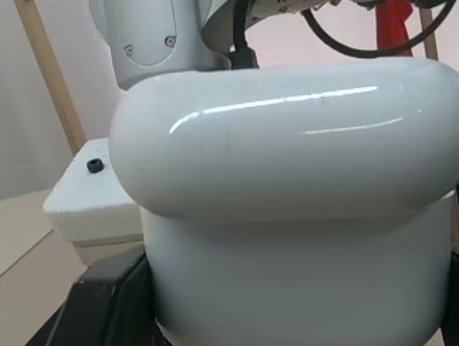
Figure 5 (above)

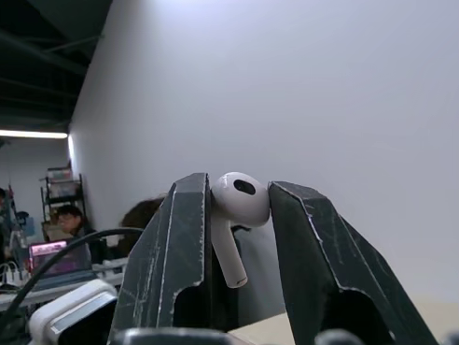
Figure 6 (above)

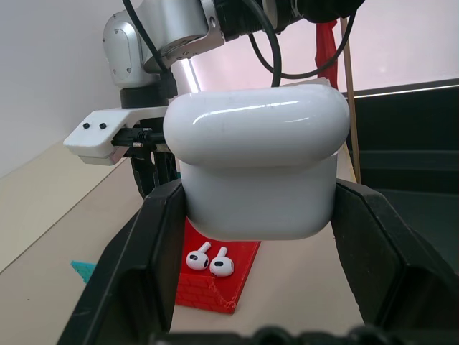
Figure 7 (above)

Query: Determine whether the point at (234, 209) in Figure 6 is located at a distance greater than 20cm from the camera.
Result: nope
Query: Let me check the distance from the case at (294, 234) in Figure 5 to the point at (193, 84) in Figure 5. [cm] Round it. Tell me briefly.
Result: Looks like 3cm.
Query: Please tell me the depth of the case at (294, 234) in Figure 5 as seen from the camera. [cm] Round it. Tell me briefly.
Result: Roughly 8cm.
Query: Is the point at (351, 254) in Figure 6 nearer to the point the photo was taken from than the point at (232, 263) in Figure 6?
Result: yep
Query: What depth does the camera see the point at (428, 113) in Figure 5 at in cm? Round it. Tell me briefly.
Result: Roughly 7cm from the viewpoint.
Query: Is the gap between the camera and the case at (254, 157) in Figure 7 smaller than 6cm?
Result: nope
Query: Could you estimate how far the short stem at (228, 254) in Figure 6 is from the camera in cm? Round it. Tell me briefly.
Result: Depth: 12cm.
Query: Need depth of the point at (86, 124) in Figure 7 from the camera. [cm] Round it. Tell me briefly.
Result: Roughly 22cm.
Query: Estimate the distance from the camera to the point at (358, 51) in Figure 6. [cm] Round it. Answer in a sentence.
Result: I'd estimate 90cm.
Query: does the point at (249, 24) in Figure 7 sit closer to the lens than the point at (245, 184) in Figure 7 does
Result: nope
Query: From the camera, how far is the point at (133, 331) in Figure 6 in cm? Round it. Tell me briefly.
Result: 5cm.
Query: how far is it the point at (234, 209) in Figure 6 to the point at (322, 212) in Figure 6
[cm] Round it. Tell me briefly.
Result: Roughly 3cm in a straight line.
